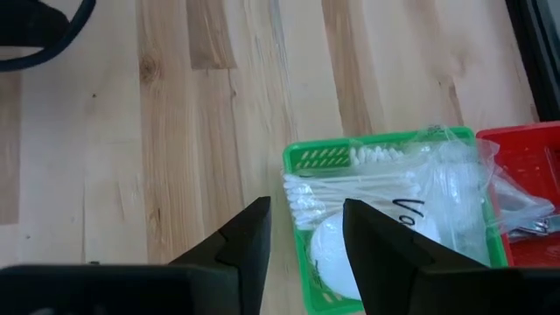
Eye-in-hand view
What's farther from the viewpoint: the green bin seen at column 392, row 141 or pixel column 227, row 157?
Pixel column 227, row 157
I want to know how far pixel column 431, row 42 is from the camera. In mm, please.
About 302 mm
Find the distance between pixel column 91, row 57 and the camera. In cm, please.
About 23.8 cm
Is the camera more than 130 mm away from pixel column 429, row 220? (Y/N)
Y
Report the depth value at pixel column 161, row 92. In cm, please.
About 24.3 cm
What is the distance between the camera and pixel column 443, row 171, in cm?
About 18.0 cm
